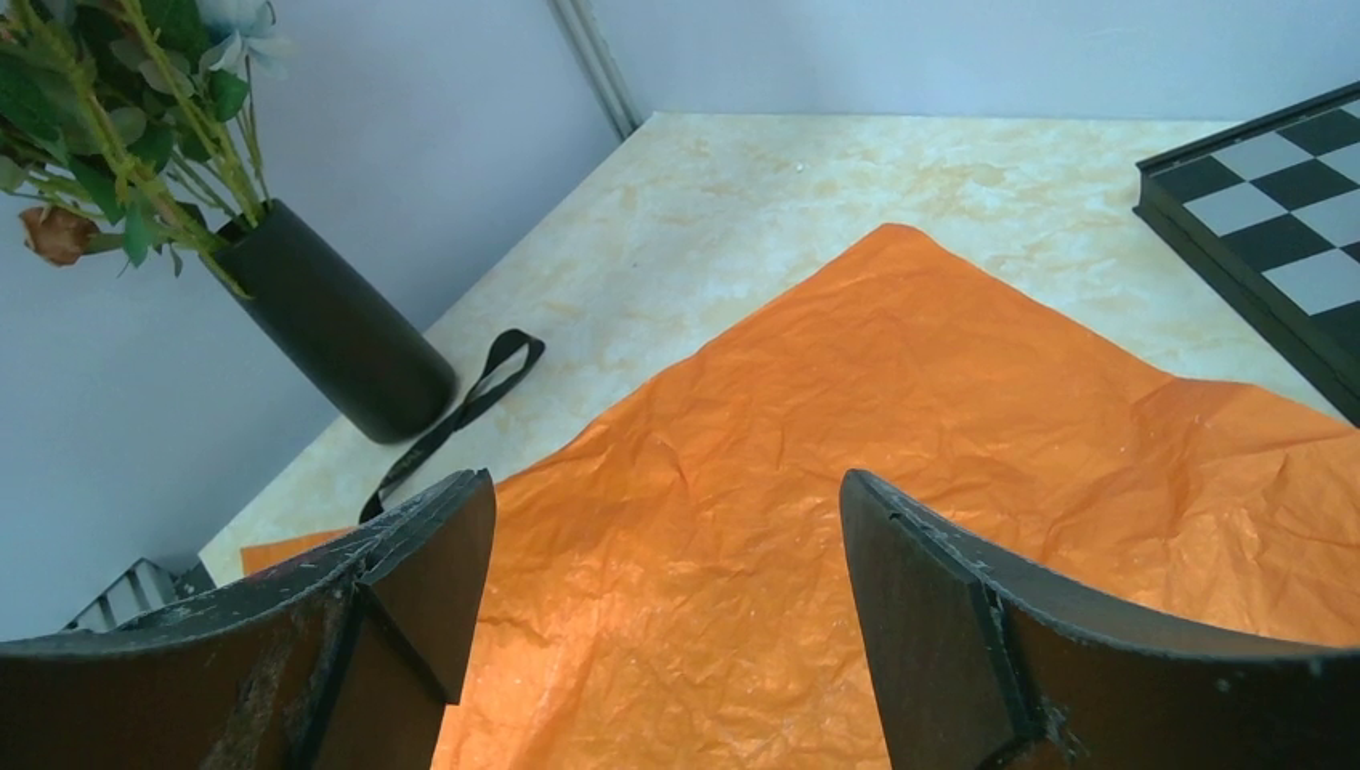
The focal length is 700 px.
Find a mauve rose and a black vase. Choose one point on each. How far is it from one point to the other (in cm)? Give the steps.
Mauve rose: at (58, 231), depth ≈ 47.5 cm
Black vase: at (318, 308), depth ≈ 53.4 cm
Offset in the image plane ≈ 15.8 cm
Depth offset = 53.4 − 47.5 = 5.9 cm
Straight-line distance = √(offset in the image plane² + depth offset²) = √(15.8² + 5.9²) = 16.9 cm
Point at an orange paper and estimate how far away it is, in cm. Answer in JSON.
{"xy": [667, 648], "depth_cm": 39.1}
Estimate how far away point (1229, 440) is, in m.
0.320
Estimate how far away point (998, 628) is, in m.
0.078
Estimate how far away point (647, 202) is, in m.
0.740
